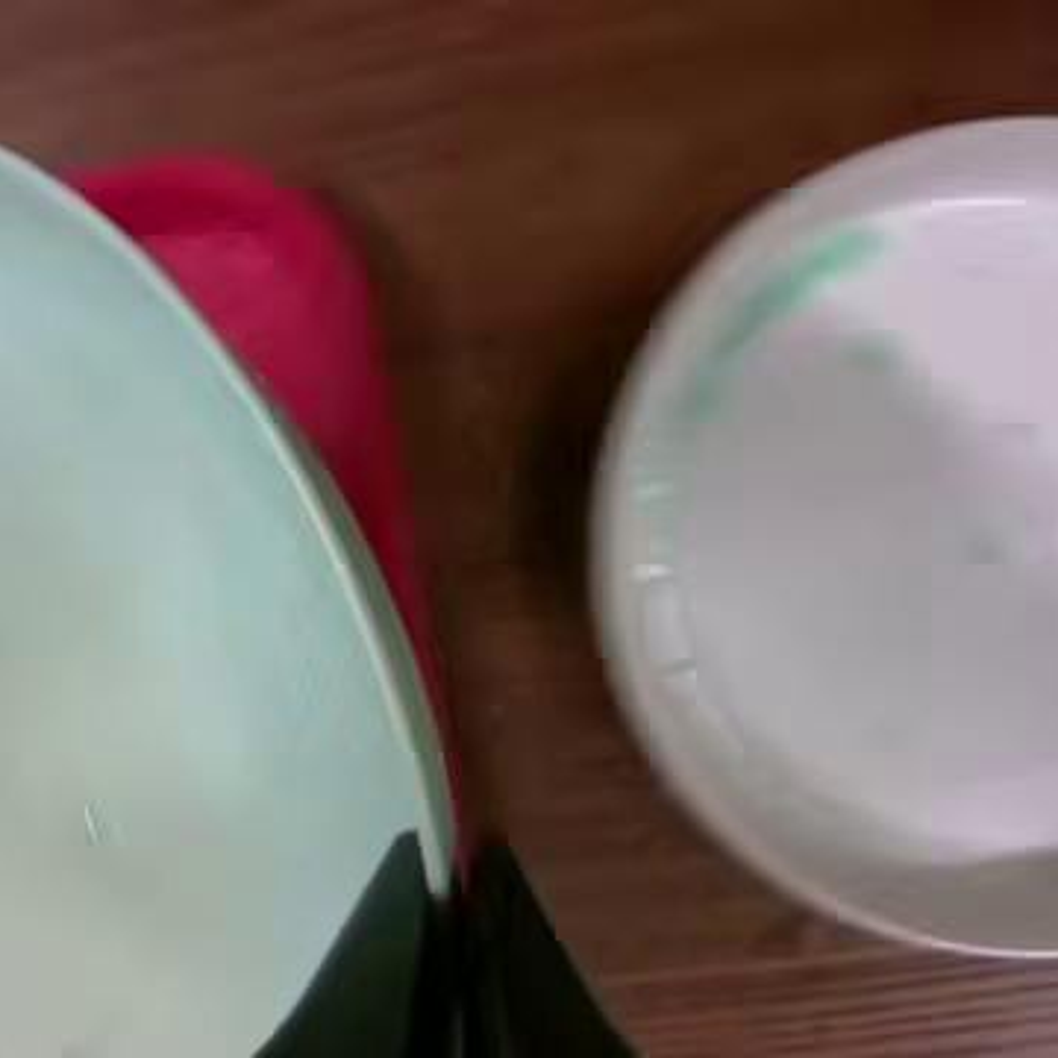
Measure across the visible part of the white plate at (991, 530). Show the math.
True size ≈ 18.3 cm
Opposite edges: (997, 121), (997, 953)
Apparent size = 953 - 121 = 832 px
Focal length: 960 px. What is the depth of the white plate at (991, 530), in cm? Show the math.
Distance from the camera = focal length * true size / apparent size = 960 * 18.3 / 832 = 21.1 cm
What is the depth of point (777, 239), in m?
0.214
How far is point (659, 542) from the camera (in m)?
0.231
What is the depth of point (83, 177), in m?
0.247
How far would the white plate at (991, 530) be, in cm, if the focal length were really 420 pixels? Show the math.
Distance from the camera = focal length * true size / apparent size = 420 * 18.3 / 832 = 9.2 cm
